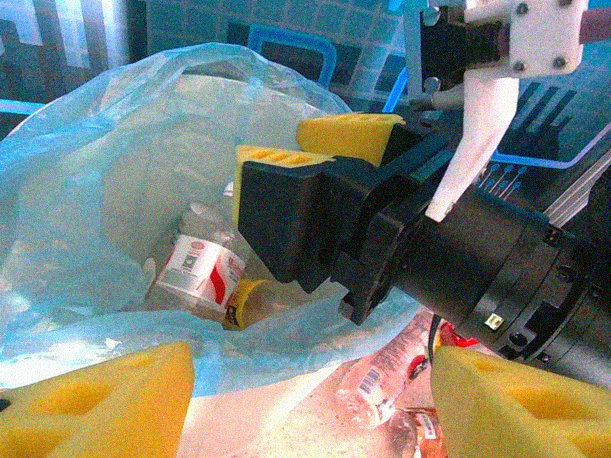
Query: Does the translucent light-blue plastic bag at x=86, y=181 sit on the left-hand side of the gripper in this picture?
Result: yes
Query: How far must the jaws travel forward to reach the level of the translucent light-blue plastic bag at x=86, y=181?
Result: 161 millimetres
